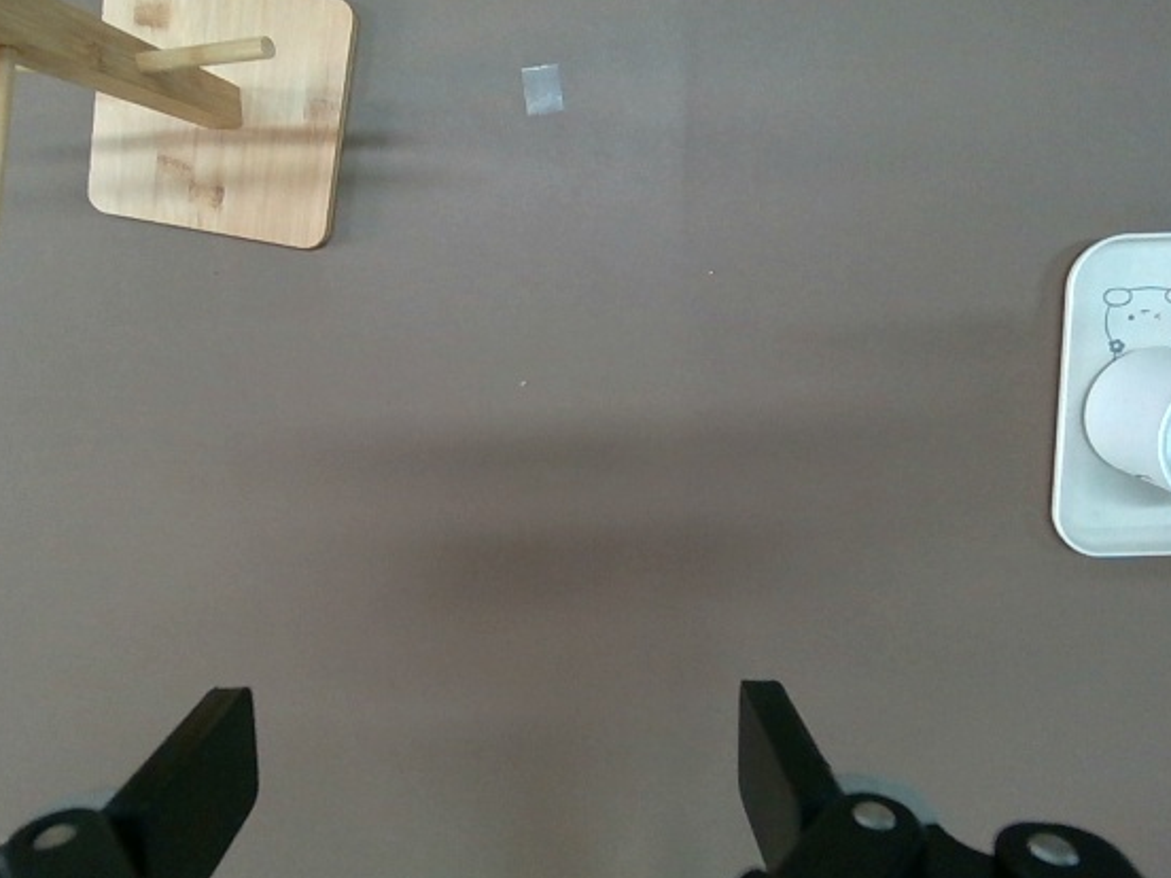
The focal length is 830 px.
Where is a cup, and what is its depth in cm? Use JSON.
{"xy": [1157, 404], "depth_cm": 51.3}
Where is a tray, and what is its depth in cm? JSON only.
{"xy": [1138, 289], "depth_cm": 54.0}
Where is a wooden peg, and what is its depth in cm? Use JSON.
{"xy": [247, 49], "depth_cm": 38.1}
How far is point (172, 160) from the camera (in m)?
0.537
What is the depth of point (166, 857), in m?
0.116
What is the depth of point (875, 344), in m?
0.552
